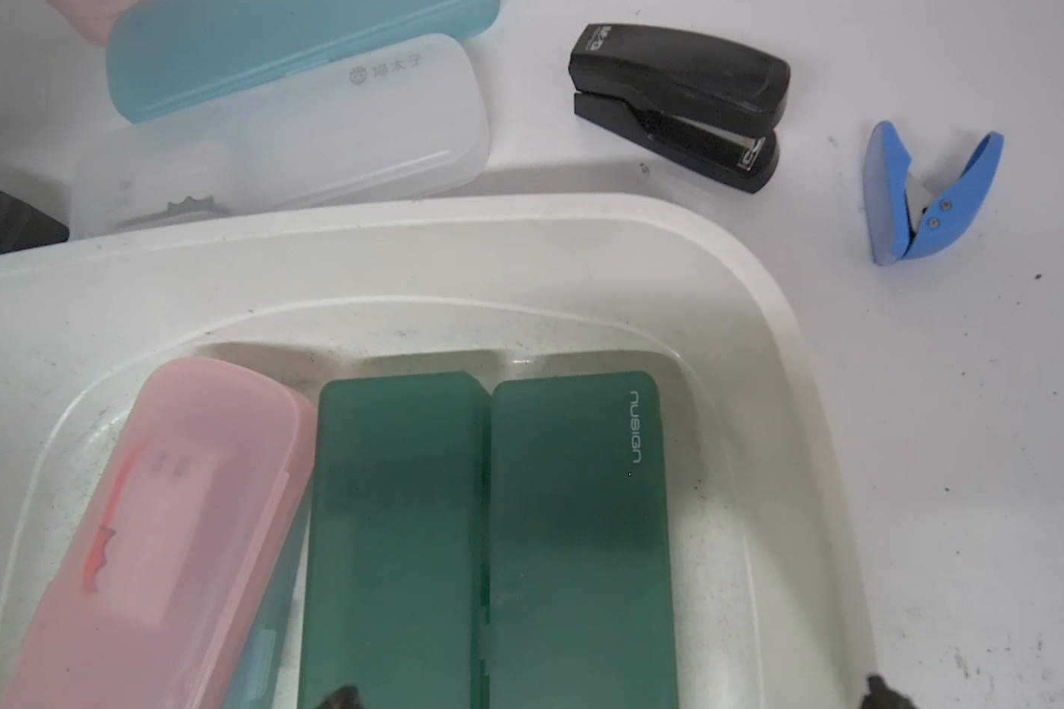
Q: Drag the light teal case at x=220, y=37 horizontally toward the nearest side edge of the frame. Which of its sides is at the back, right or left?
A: right
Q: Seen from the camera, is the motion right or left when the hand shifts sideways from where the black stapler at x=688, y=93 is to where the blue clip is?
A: right
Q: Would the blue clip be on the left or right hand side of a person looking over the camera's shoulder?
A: right
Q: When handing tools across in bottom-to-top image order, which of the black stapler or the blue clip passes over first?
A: the blue clip
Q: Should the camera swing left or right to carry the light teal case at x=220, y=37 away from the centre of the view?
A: right
